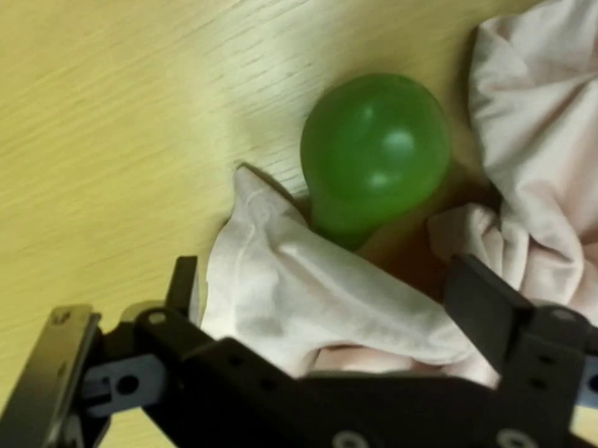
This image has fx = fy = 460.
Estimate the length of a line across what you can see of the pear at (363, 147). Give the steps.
Actual size ≈ 6.5 cm
Edge pixels: (325, 94), (408, 211)
Size in pixels = √((408 − 325)² + (211 − 94)²) = 143 px
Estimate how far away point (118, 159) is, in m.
0.277
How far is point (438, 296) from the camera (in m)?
0.269
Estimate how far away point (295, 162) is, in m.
0.260
